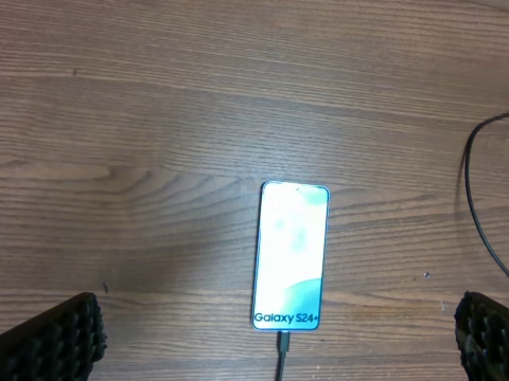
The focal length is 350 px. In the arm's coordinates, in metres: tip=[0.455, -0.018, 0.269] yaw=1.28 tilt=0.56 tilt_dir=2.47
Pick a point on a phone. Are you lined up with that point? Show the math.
Phone: at (294, 202)
Going straight down, the gripper lands at: (206, 238)
Error right in the image ≈ 0.093 m
Error up in the image ≈ 0.039 m
Image right, in the arm's axes = (cos(yaw), sin(yaw)) = (cos(1.28), sin(1.28)) = (0.287, 0.958)
Image up, in the arm's axes = (-sin(yaw), cos(yaw)) = (-0.958, 0.287)
Move = error right × image right + error up × image up = 0.093 × (0.287, 0.958) + 0.039 × (-0.958, 0.287) = (-0.011, 0.100) m
New position = tip + move = (0.455, -0.018) + (-0.011, 0.100) = (0.444, 0.082) m
Length of the move = √((-0.011)² + 0.100²) = 0.101 m
Lined up (within 0.02 m)? 0.101 ≥ 0.02, so no
